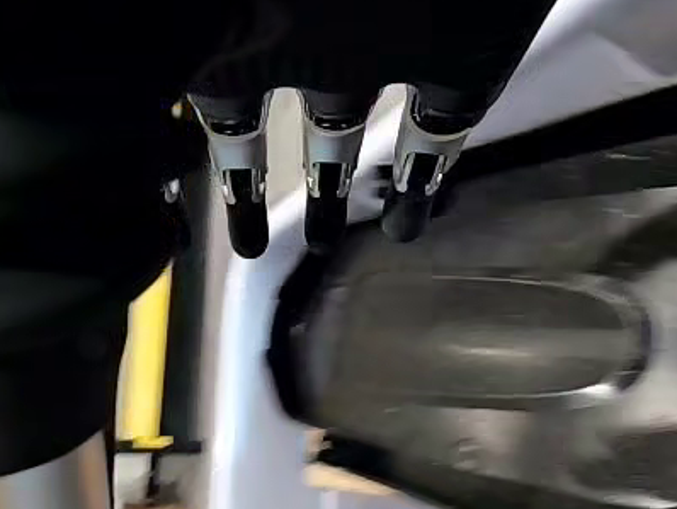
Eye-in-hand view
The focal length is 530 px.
Query: Of pixel (7,133) and pixel (480,337), which is a longer way from the camera?
Result: Pixel (480,337).
Query: How far from the camera would you say pixel (405,325) is? Give it in cm.
Result: Approximately 25.2 centimeters.
Query: Work out which of pixel (521,346) and pixel (296,334) is closer to the camera.
Result: Pixel (521,346).
Query: Pixel (296,334) and pixel (521,346): distance? Give it in cm.
Result: Approximately 14.4 centimeters.
Query: Let me know the depth of pixel (291,43). Give it in cm.
Result: Approximately 7.5 centimeters.
